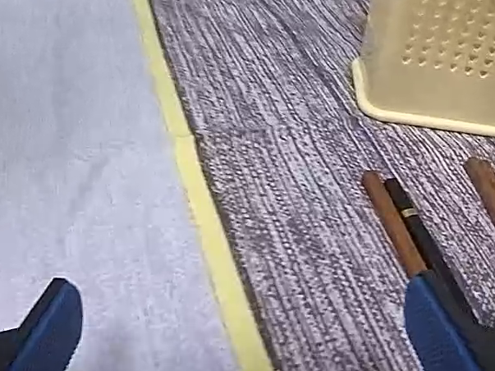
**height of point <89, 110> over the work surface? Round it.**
0 cm.

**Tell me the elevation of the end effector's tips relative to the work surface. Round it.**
4 cm.

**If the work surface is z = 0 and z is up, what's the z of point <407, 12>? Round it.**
6 cm.

